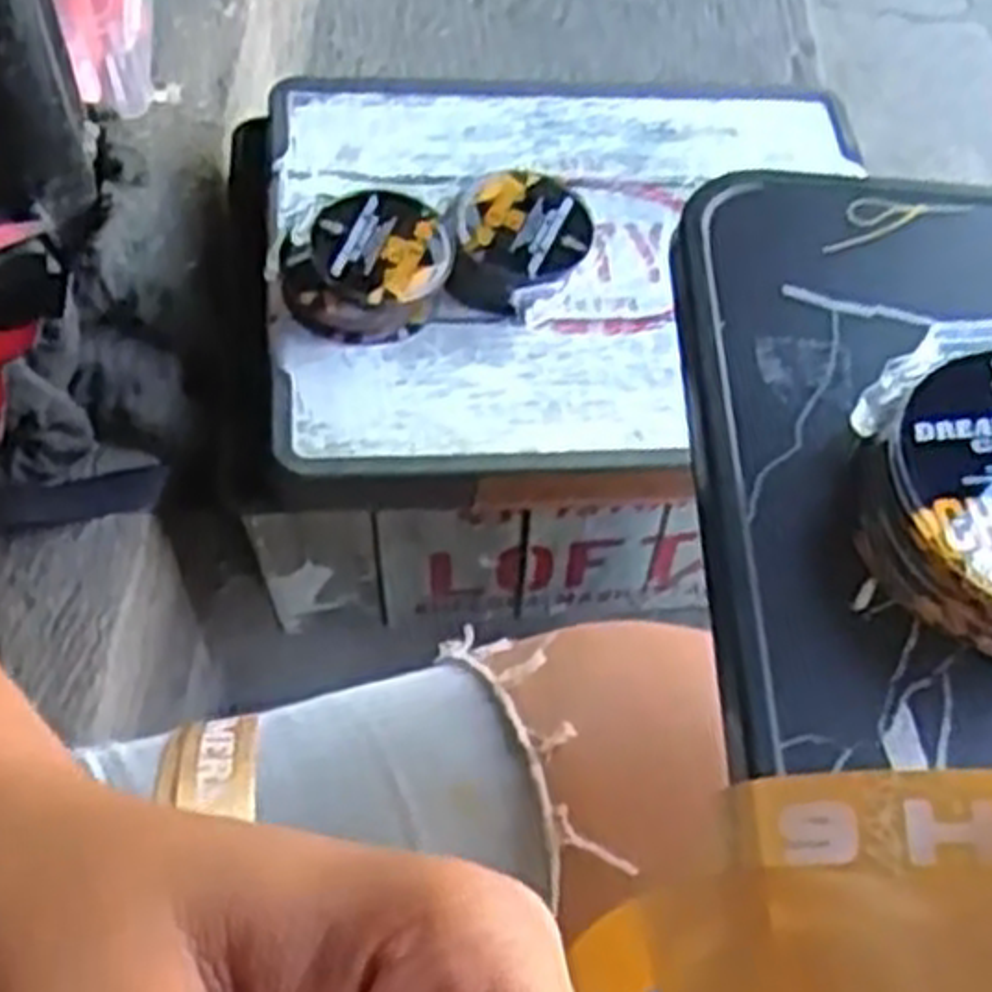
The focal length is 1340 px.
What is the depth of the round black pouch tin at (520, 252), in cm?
74.1
